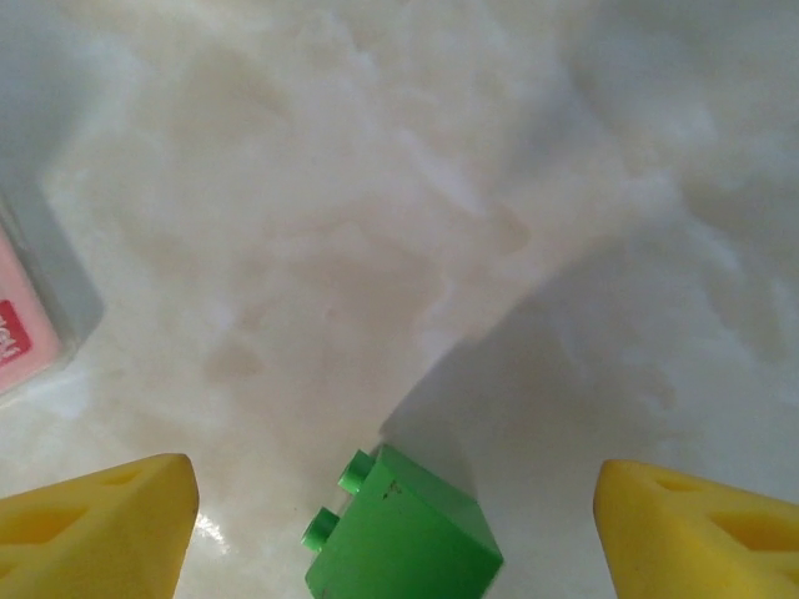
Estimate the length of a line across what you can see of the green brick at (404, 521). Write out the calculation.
Physical size ≈ 3.9 cm
Edge pixels: (312, 521), (486, 521)
Apparent size = 486 − 312 = 174 px
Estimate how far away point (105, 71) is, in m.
0.131
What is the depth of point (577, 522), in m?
0.122
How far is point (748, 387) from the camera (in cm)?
12.3
